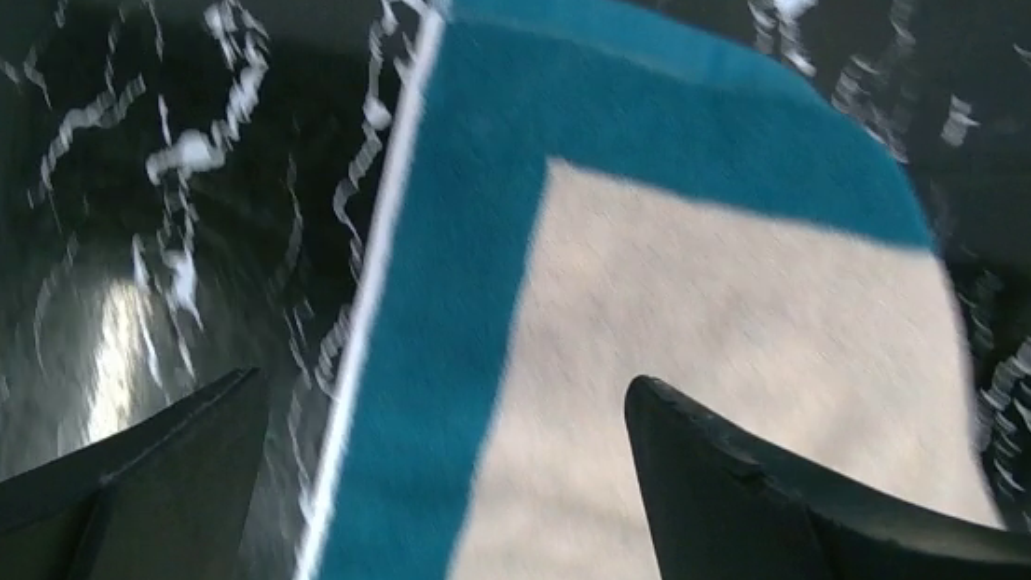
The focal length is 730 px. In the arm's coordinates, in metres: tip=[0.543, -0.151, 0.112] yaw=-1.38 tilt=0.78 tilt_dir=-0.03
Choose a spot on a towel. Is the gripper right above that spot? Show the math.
Towel: at (621, 198)
Spot straight below the gripper: (391, 328)
Offset right in the image ≈ 0.076 m
Offset up in the image ≈ 0.042 m
Image right, in the arm's axes = (cos(yaw), sin(yaw)) = (cos(-1.38), sin(-1.38)) = (0.190, -0.982)
Image up, in the arm's axes = (-sin(yaw), cos(yaw)) = (0.982, 0.190)
Move = offset right × image right + offset up × image up = 0.076 × (0.190, -0.982) + 0.042 × (0.982, 0.190) = (0.056, -0.067) m
New position = tip + move = (0.543, -0.151) + (0.056, -0.067) = (0.599, -0.218) m
Length of the move = √(0.056² + (-0.067)²) = 0.087 m
Lined up (within 0.02 m)? 0.087 ≥ 0.02, so no
